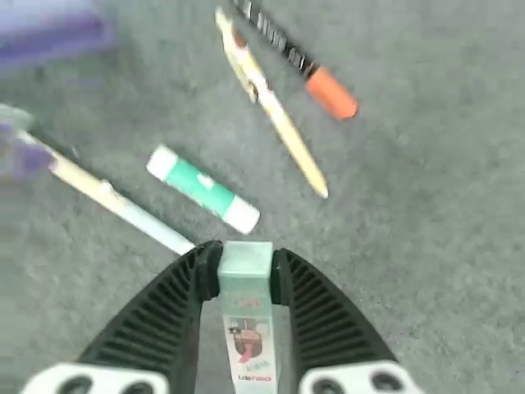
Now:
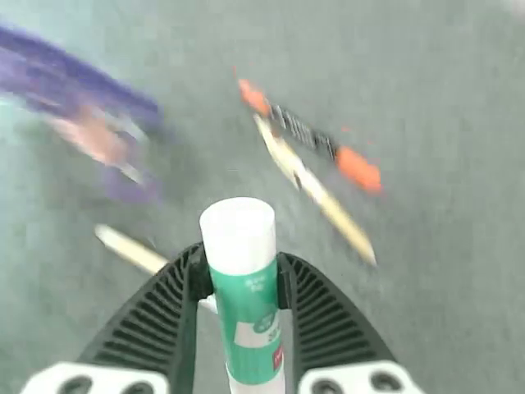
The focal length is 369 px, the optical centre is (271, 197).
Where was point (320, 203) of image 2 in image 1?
[278, 127]
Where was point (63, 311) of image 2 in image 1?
out of view
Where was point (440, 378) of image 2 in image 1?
[365, 315]
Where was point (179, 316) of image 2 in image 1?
on the gripper
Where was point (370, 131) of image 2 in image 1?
[354, 47]
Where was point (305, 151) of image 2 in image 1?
[271, 63]
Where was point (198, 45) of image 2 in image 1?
out of view
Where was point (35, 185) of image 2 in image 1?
out of view
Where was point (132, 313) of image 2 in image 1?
on the gripper
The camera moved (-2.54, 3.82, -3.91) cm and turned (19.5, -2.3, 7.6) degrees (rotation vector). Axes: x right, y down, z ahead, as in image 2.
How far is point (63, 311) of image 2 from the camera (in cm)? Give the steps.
Same point in image 1: out of view, so can't triangulate
Estimated depth ~ 27.2 cm
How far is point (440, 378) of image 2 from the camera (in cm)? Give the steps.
Same point in image 1: (365, 315)
Lens distortion: small
Corrected for the turn = (365, 315) rotated by (-19.5, 2.3, -7.6) degrees = (428, 461)
Disparity in y = 461 - 378 = 83 px
Pixels from centre = 461 - 197 = 264 px
Depth = (focal length * move down - pixels from centre * move ahead) / disparity = (369 * 3.82 - 264 * (-3.91)) / 83 = (1409.58 - (-1032.24)) / 83 = 2441.82 / 83 = 29.4 cm
